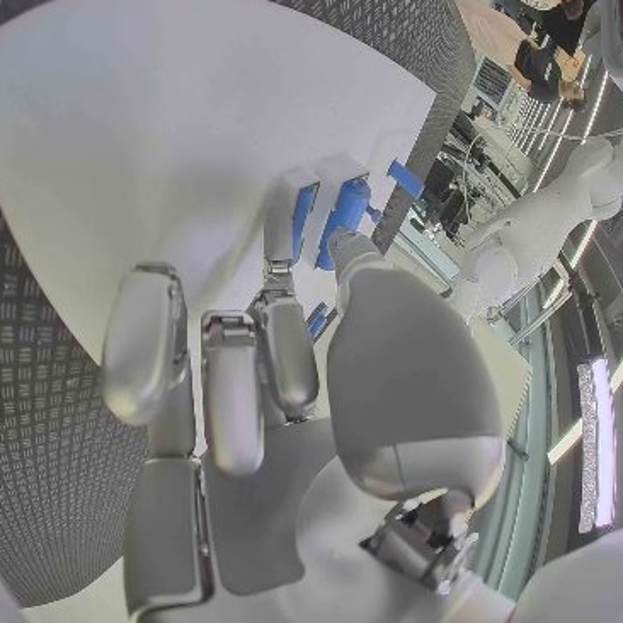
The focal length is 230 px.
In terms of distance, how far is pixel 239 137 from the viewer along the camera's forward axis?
0.078 meters

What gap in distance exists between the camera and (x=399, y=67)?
0.426 feet

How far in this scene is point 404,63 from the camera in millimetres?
132

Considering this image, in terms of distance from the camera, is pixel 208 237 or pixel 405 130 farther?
pixel 405 130

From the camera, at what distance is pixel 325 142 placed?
122 mm

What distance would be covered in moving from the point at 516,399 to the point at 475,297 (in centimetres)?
110.3

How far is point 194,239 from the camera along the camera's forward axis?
9.2cm

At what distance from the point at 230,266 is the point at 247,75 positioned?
80 mm

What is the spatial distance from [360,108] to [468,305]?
11.34 inches

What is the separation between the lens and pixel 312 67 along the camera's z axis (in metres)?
0.080

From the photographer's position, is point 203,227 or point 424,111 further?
point 424,111

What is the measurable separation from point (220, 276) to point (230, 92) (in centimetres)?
7.7

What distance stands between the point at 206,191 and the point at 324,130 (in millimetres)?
74

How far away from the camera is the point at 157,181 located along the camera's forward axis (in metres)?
0.063

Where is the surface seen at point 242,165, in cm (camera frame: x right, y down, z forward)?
(-3.0, -5.0, 8.9)

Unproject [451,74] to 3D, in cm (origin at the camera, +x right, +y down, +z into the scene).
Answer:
(21.7, -29.1, 23.4)

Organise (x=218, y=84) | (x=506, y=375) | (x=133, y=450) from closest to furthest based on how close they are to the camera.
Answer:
1. (x=218, y=84)
2. (x=133, y=450)
3. (x=506, y=375)

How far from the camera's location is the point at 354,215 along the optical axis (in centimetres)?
14.7

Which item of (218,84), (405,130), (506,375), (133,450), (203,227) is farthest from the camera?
(506,375)

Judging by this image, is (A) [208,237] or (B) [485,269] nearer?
(A) [208,237]

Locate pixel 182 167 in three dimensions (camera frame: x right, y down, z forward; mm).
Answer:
(-46, -40, 68)

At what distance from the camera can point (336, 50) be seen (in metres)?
0.082

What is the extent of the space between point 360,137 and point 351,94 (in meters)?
0.037
